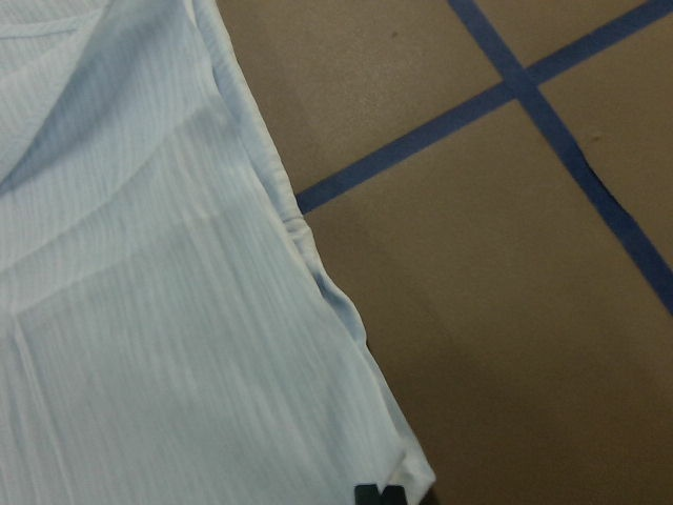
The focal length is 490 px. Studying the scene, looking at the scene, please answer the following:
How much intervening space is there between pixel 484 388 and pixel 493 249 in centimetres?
5.5

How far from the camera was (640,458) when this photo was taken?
6.81 inches

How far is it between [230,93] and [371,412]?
0.492ft

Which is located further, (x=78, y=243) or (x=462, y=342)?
(x=78, y=243)

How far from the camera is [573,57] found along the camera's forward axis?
8.33 inches

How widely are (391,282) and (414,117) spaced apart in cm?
7.5

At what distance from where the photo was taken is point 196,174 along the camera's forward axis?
21.7 cm

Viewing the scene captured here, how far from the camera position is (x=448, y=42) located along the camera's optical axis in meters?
0.223

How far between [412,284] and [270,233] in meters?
0.063

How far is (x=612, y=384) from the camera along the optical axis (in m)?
0.180

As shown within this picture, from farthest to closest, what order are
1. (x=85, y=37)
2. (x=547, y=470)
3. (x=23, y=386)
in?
(x=85, y=37)
(x=23, y=386)
(x=547, y=470)

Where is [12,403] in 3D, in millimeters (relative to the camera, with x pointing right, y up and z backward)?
(-142, -66, -211)

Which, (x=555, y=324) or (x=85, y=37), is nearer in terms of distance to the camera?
(x=555, y=324)

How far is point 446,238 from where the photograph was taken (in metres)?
0.202

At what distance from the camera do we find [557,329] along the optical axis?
187 mm

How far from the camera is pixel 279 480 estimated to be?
0.187 meters

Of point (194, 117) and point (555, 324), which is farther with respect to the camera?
point (194, 117)

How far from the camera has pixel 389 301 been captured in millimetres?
200

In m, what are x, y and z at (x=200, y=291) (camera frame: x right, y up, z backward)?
(-0.059, -0.018, -0.208)

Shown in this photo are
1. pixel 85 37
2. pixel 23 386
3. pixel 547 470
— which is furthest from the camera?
pixel 85 37

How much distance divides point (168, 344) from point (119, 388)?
2.8 cm

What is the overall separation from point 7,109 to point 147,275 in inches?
5.05

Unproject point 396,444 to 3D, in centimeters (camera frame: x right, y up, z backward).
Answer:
(2.1, -7.0, -17.6)
